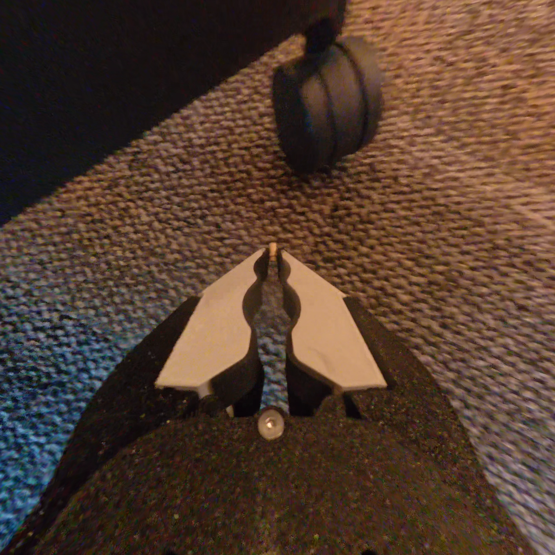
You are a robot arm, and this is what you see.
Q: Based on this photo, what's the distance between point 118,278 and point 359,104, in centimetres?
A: About 18.6 centimetres, straight-line.
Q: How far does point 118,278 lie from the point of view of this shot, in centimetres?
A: Point 118,278 sits about 16.3 centimetres away.
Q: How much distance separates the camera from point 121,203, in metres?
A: Point 121,203 sits about 0.170 metres away.
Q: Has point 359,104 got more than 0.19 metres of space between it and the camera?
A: nope
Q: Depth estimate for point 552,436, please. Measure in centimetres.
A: About 15.7 centimetres from the camera.
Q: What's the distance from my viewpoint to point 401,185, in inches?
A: It's 6.9 inches away.
